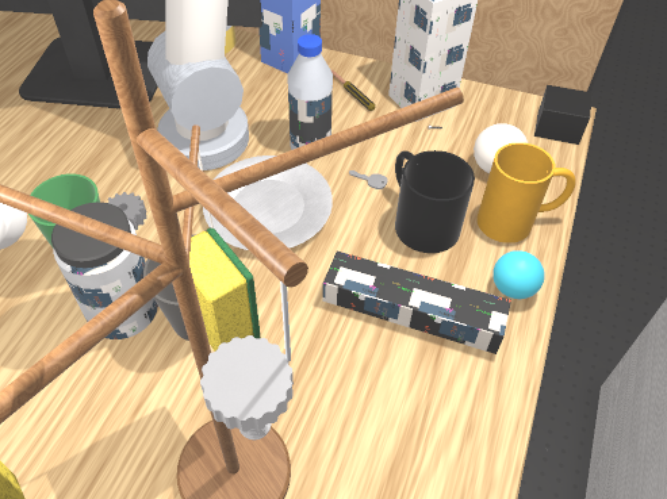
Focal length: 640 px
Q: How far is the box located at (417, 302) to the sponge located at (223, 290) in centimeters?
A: about 29.6 cm
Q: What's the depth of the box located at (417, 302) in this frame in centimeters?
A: about 71.3 cm
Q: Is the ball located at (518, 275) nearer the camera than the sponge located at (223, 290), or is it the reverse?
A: the sponge
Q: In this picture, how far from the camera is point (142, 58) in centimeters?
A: about 102.7 cm
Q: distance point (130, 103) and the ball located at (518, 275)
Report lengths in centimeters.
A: about 55.2 cm
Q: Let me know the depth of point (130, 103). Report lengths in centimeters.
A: about 26.3 cm
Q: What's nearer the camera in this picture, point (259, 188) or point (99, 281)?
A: point (99, 281)
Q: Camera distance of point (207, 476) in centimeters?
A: about 61.4 cm
